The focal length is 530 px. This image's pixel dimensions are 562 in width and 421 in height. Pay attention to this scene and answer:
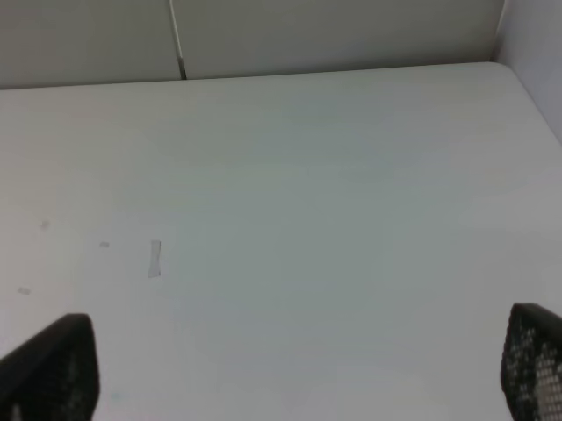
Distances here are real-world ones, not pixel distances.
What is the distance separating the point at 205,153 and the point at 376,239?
21.3cm

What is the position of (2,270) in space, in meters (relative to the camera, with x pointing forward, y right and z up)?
(0.471, -0.245, -0.051)

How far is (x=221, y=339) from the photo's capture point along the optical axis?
1.373 feet

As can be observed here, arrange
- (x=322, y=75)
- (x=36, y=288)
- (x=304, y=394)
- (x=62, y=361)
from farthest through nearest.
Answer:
(x=322, y=75), (x=36, y=288), (x=304, y=394), (x=62, y=361)

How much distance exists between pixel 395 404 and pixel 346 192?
0.714 ft

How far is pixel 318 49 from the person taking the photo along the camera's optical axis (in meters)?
0.73

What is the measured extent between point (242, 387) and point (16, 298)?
0.21 metres

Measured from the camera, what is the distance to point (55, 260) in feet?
1.57

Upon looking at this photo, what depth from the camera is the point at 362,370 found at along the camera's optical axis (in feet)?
1.30

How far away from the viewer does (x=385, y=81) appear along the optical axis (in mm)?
676

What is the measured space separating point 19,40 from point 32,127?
15.0cm

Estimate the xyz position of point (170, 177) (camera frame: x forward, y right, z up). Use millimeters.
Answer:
(553, -116, 36)

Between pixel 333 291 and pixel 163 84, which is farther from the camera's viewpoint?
pixel 163 84

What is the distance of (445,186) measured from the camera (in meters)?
0.54

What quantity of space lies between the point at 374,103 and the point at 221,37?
0.735 feet

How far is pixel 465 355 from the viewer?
404mm

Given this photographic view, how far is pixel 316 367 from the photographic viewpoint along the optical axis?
40.0cm

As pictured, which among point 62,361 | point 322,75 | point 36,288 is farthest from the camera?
point 322,75

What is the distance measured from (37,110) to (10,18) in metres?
0.13

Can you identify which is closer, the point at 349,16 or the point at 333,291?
the point at 333,291

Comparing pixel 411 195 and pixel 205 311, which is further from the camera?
pixel 411 195

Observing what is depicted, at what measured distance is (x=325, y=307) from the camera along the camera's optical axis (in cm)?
43.7

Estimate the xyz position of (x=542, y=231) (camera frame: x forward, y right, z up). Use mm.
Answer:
(492, 236, -17)
